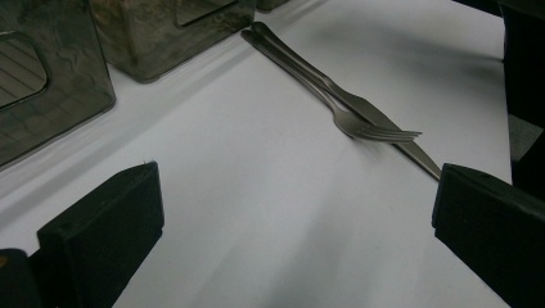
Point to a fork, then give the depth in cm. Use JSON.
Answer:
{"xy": [360, 122], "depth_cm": 21.5}

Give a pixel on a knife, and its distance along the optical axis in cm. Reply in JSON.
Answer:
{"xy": [377, 116], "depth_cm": 22.2}

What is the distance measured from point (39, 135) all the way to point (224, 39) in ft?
0.565

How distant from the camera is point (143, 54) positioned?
0.623 ft

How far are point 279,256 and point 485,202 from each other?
9.8 cm

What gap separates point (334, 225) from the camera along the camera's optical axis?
0.523ft

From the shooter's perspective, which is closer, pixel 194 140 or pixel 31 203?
pixel 31 203

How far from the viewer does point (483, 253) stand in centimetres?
7.0

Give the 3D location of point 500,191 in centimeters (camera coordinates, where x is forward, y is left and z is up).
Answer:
(6.7, -5.5, -0.9)

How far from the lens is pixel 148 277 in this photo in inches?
4.97

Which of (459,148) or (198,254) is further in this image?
(459,148)

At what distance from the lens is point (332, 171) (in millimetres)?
185

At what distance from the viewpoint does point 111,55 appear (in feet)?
0.665

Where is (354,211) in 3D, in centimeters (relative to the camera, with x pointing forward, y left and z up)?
(16.8, -4.9, -3.4)

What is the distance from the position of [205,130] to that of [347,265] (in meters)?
0.122

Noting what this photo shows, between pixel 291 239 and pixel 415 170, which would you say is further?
pixel 415 170

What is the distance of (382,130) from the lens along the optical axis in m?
0.206

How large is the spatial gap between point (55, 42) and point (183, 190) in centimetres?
9.8

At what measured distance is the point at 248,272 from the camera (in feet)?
0.443
